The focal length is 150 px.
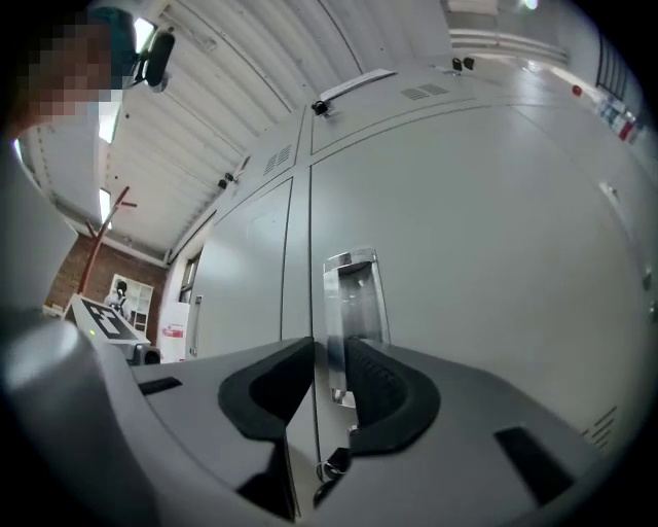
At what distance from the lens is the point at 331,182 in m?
0.156

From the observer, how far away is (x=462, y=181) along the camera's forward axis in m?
0.089

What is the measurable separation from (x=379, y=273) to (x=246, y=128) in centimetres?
192.3

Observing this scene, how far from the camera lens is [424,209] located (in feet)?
0.323

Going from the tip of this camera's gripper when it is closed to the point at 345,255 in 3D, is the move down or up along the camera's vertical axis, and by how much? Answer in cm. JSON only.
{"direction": "up", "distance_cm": 5.8}

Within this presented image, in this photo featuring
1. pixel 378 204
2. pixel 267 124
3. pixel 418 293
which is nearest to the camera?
pixel 418 293

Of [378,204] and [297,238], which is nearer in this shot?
[378,204]

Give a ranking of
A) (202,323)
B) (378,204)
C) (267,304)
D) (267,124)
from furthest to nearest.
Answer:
1. (267,124)
2. (202,323)
3. (267,304)
4. (378,204)

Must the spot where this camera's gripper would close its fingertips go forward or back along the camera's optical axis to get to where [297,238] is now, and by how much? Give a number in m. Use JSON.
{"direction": "forward", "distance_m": 0.044}

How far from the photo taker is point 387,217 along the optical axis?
11.1 centimetres

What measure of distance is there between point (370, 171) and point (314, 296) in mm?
127

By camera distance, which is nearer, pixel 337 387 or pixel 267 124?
pixel 337 387

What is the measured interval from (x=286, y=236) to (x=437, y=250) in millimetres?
138

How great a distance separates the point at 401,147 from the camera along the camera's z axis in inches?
5.01

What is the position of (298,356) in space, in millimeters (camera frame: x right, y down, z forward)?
(-19, 58, 85)

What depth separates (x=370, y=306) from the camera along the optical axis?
110mm

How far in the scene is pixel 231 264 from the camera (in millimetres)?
203

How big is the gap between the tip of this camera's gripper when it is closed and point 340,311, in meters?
0.024

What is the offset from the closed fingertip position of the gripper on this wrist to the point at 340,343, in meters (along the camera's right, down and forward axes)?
(0.015, 0.008, 0.003)

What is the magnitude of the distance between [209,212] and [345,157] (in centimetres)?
252.8

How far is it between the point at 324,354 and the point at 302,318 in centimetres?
3.2

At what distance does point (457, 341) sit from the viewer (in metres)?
0.064

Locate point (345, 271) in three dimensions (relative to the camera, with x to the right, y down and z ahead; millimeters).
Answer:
(12, 7, 113)

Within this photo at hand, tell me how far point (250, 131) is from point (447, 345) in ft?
6.500

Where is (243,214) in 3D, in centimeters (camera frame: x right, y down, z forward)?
(-15.2, -8.3, 24.4)

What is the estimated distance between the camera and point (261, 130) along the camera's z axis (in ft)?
3.988
